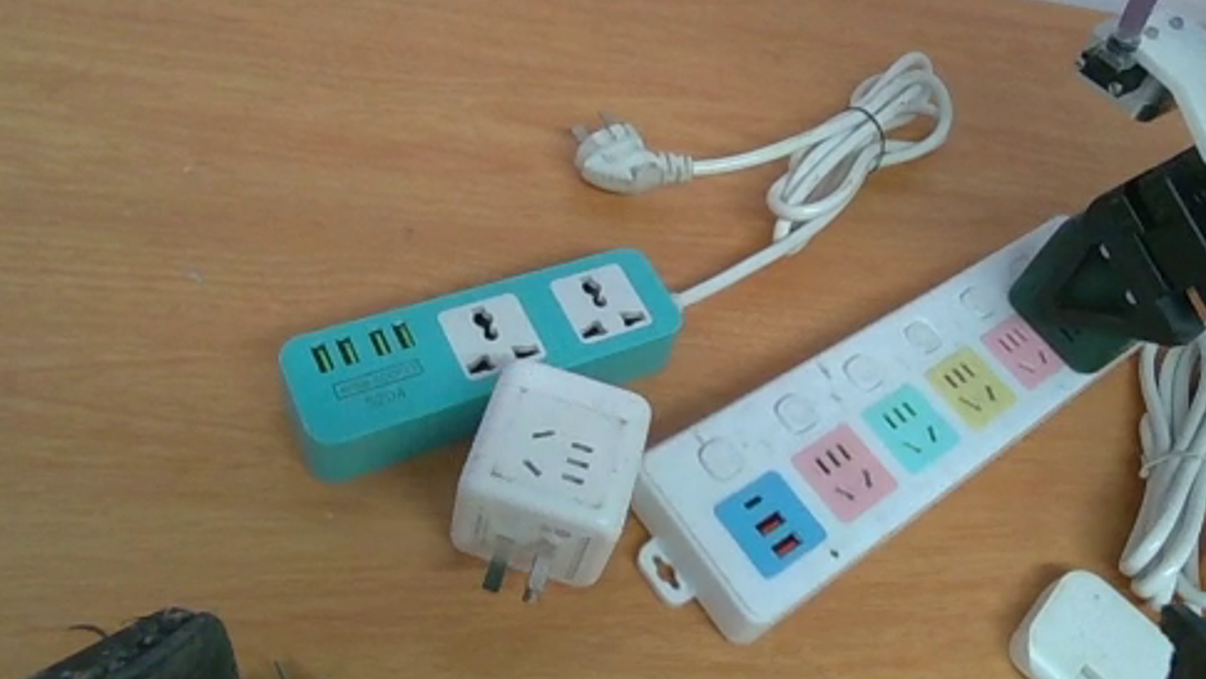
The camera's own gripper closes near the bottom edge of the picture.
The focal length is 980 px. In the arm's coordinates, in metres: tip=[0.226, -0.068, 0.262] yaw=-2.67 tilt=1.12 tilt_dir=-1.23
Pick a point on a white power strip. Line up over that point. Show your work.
White power strip: at (772, 496)
Going straight down, the gripper lands: below the image
Gap right in the image ≈ 0.095 m
Gap up in the image ≈ 0.146 m
Image right, in the arm's axes = (cos(yaw), sin(yaw)) = (cos(-2.67), sin(-2.67)) = (-0.891, -0.454)
Image up, in the arm's axes = (-sin(yaw), cos(yaw)) = (0.454, -0.891)
Move = gap right × image right + gap up × image up = 0.095 × (-0.891, -0.454) + 0.146 × (0.454, -0.891) = (-0.018, -0.173) m
Target = tip + move = (0.226, -0.068) + (-0.018, -0.173) = (0.208, -0.241) m
Distance to move = √((-0.018)² + (-0.173)²) = 0.174 m
Lined up to begin with (within 0.02 m)? 0.174 ≥ 0.02, so no
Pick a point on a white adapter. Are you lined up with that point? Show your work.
White adapter: at (560, 438)
Going straight down, the gripper lands: below the image
Gap right in the image ≈ 0.008 m
Gap up in the image ≈ 0.142 m
Image right, in the arm's axes = (cos(yaw), sin(yaw)) = (cos(-2.67), sin(-2.67)) = (-0.891, -0.454)
Image up, in the arm's axes = (-sin(yaw), cos(yaw)) = (0.454, -0.891)
Move = gap right × image right + gap up × image up = 0.008 × (-0.891, -0.454) + 0.142 × (0.454, -0.891) = (0.057, -0.130) m
Target = tip + move = (0.226, -0.068) + (0.057, -0.130) = (0.283, -0.198) m
Distance to move = √(0.057² + (-0.130)²) = 0.142 m
Lined up (within 0.02 m)? 0.142 ≥ 0.02, so no
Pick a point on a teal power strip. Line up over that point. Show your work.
Teal power strip: at (384, 389)
Going straight down, the gripper lands: below the image
Gap right in the image ≈ -0.056 m
Gap up in the image ≈ 0.168 m
Image right, in the arm's axes = (cos(yaw), sin(yaw)) = (cos(-2.67), sin(-2.67)) = (-0.891, -0.454)
Image up, in the arm's axes = (-sin(yaw), cos(yaw)) = (0.454, -0.891)
Move = gap right × image right + gap up × image up = -0.056 × (-0.891, -0.454) + 0.168 × (0.454, -0.891) = (0.126, -0.124) m
Target = tip + move = (0.226, -0.068) + (0.126, -0.124) = (0.352, -0.192) m
Distance to move = √(0.126² + (-0.124)²) = 0.177 m
Lined up to begin with (within 0.02 m)? 0.177 ≥ 0.02, so no
